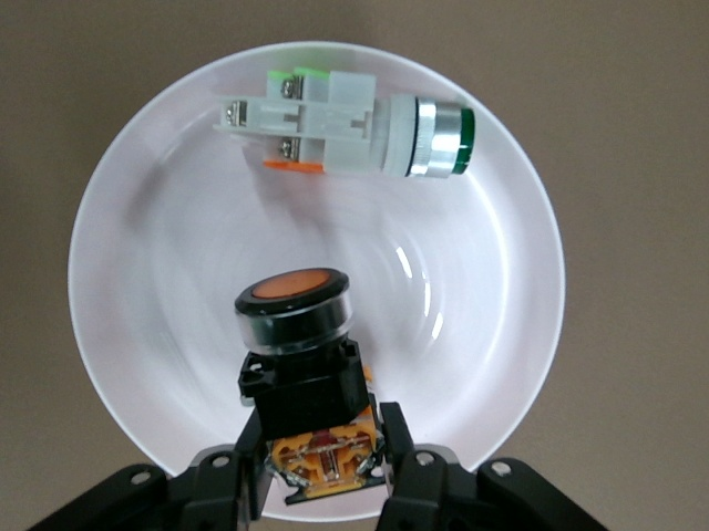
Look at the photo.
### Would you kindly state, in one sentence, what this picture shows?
The picture shows a black gripper at an orange-topped push-button switch over a round white dish, in which a second switch with a white body and a green end is lying.

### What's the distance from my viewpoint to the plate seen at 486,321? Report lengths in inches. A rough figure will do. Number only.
7

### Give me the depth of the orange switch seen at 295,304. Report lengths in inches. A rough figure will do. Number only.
5

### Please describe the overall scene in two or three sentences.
A shiny, round white dish rests on a plain brownish surface and is viewed from above. A switch with a white body, a metallic ring and a green end lies near the top of the dish. Closer to the camera, a black switch with an orange button and an orange lower section is positioned between the black fingers of a gripper.

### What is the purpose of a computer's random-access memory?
It temporarily holds the data and programs that the computer is actively using.

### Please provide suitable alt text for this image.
Two push-button switches, one orange and black and one green and white, at a white dish with a black gripper.

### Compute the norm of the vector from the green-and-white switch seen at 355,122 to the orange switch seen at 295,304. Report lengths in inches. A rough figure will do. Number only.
2

